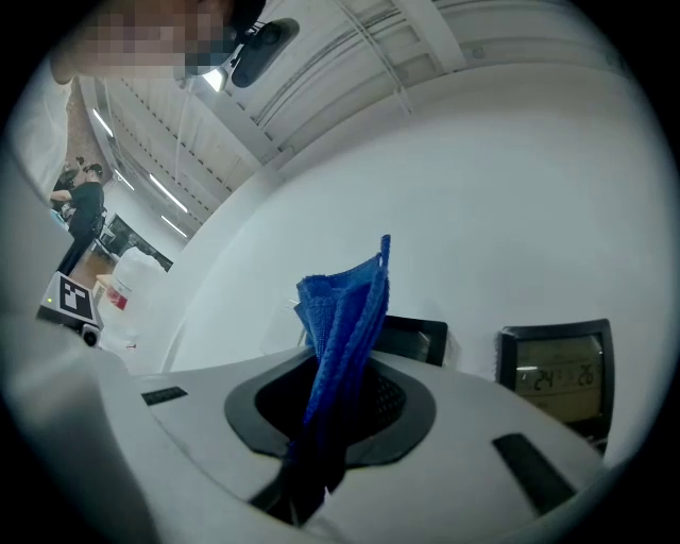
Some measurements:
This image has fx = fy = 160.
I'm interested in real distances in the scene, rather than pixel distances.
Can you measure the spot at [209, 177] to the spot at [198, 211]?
Around 109.7 centimeters

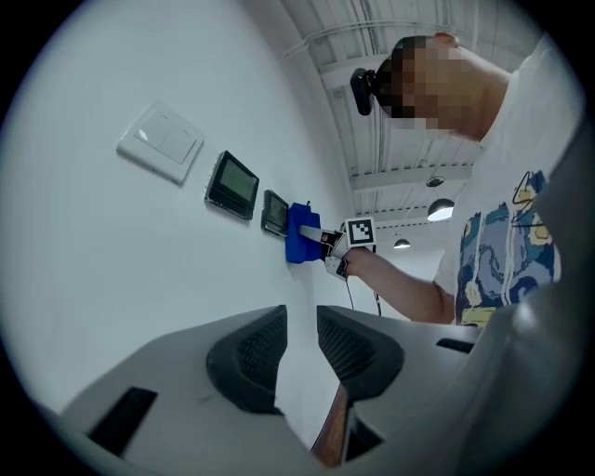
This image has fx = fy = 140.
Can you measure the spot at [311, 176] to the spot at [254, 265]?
Around 44.2 centimeters

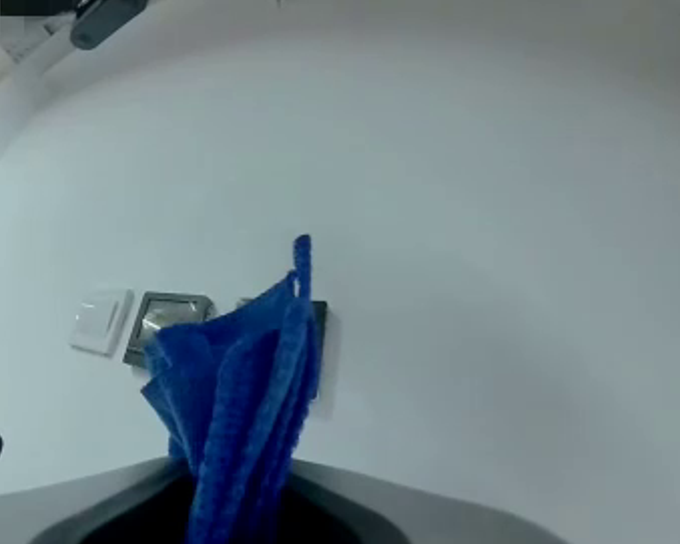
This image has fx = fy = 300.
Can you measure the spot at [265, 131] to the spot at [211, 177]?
Around 10.4 centimeters

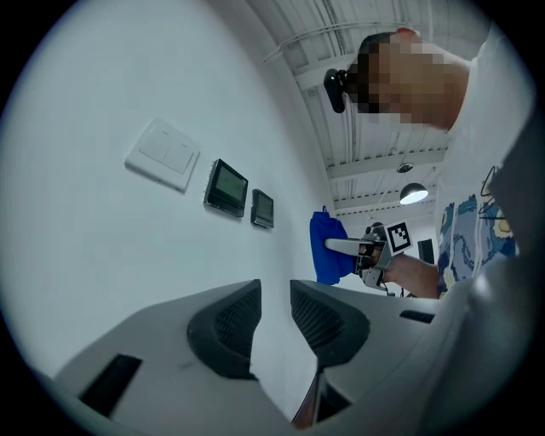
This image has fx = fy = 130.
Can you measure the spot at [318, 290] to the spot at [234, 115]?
Around 37.2 centimeters

